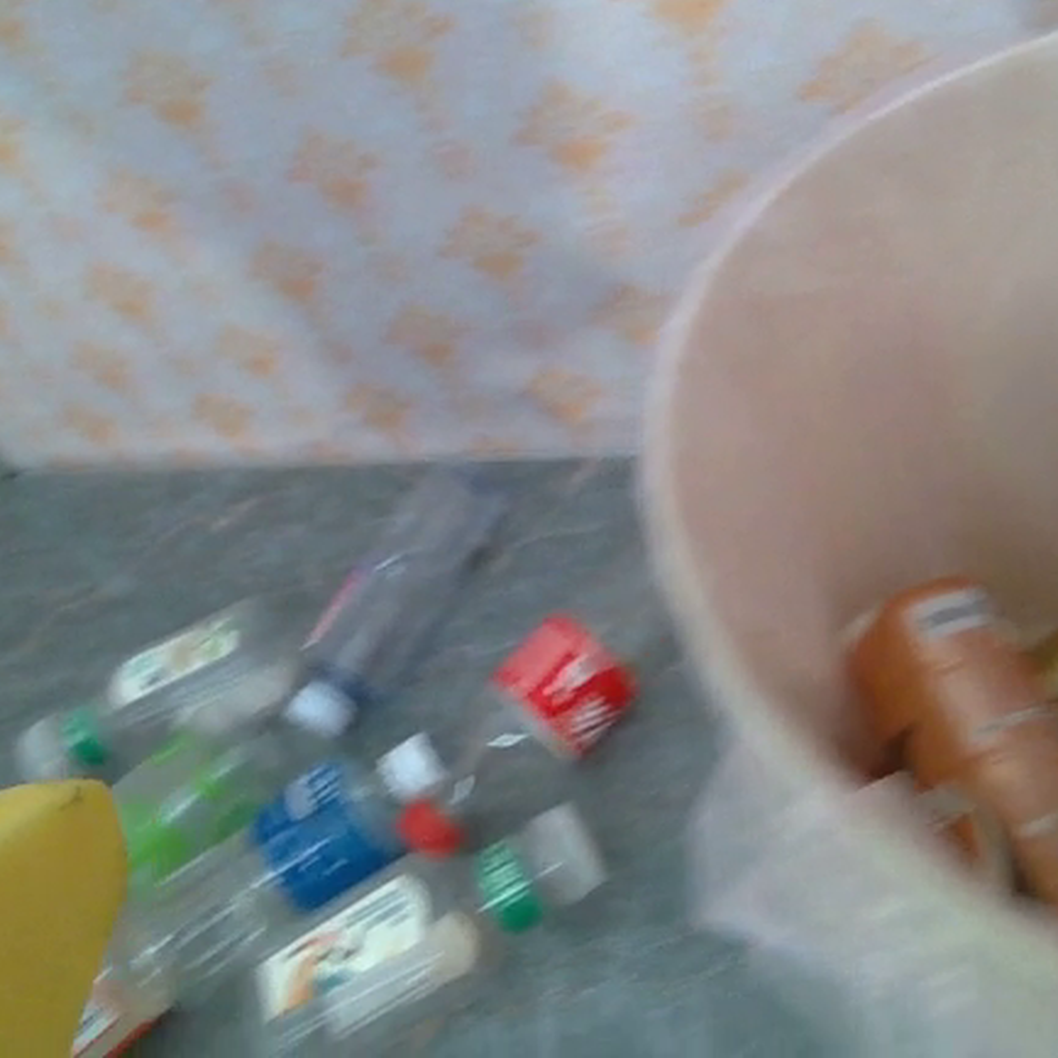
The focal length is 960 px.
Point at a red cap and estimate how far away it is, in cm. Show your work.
Position in the image: (426, 827)
Opposite edges: (399, 827), (460, 827)
Size in the image = 460 - 399 = 61 px
Real size ~ 3.0 cm
Distance from the camera = focal length * real size / size in the image = 960 * 3.0 / 61 = 47.2 cm
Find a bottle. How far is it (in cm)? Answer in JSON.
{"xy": [389, 959], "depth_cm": 40.4}
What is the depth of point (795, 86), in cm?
42.8
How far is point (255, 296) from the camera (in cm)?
61.8
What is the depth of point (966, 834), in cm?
29.7
